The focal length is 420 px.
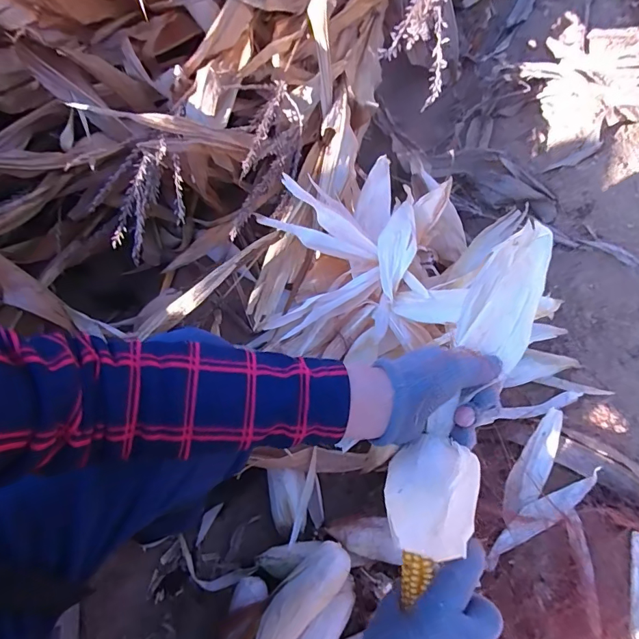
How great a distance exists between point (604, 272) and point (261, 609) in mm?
802

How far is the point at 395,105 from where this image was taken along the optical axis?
124.3 centimetres

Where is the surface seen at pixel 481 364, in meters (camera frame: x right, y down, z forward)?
(0.130, 0.037, 0.339)

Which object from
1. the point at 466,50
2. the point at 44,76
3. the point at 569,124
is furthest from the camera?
the point at 466,50

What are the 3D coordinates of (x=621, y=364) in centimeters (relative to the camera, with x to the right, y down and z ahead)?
(49.3, 7.4, 68.6)

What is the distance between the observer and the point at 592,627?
477 millimetres

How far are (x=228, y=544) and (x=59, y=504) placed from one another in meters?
0.393

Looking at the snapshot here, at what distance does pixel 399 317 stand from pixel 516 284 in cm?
23.8

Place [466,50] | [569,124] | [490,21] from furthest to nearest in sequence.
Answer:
[490,21] → [466,50] → [569,124]

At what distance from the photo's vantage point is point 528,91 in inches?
43.96

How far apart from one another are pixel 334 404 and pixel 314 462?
383 mm

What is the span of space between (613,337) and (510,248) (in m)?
0.479

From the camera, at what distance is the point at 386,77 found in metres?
1.212

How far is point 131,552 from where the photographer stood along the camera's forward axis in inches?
25.21

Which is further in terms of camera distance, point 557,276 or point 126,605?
point 557,276

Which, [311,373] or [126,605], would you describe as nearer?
[311,373]

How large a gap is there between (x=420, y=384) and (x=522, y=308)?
12.4 centimetres

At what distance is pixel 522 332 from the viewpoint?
1.172 ft

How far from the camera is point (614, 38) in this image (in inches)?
46.40

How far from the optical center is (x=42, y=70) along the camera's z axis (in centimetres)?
57.7

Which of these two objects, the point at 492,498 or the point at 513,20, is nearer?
the point at 492,498

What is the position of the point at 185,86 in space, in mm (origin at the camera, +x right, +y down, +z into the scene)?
(-190, -330, 596)

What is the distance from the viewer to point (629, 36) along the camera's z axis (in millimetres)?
1173
